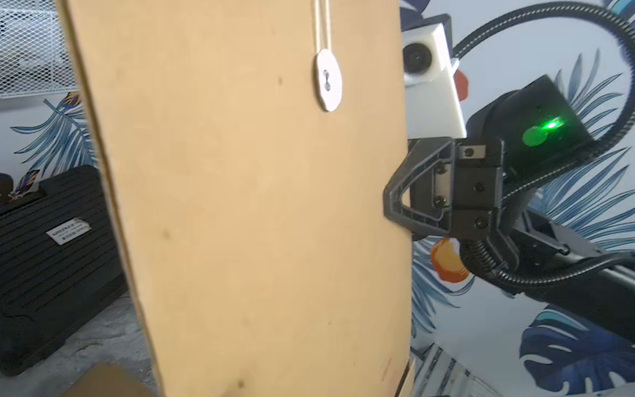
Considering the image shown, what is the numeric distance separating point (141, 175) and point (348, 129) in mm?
139

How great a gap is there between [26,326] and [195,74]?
51.6cm

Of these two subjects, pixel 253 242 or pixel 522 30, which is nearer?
pixel 253 242

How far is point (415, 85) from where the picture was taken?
30.1 centimetres

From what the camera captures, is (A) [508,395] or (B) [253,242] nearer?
(B) [253,242]

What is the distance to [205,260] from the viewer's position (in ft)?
0.301

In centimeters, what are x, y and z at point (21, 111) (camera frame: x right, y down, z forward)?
(-51.2, -14.6, 55.0)

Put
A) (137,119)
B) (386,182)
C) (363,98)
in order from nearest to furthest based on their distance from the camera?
(137,119) → (363,98) → (386,182)

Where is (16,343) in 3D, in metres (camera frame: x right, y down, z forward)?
(-0.389, 0.176, 0.393)

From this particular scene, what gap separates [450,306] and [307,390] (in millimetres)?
715

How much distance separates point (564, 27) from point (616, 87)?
101 millimetres

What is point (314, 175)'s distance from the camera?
16.0 centimetres

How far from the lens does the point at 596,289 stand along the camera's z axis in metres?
0.351

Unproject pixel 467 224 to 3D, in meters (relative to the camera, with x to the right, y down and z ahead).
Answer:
(0.098, 0.018, 0.284)

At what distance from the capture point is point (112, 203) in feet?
0.217

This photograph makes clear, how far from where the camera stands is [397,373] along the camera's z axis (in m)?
0.304

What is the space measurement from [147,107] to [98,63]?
0.014m

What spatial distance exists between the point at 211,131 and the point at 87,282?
0.540 m

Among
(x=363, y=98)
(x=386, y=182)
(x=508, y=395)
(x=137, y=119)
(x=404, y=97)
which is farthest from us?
(x=508, y=395)

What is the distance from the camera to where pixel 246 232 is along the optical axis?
0.111 metres

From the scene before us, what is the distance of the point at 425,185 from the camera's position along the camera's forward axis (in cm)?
29.8

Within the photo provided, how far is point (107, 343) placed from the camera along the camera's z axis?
20.36 inches
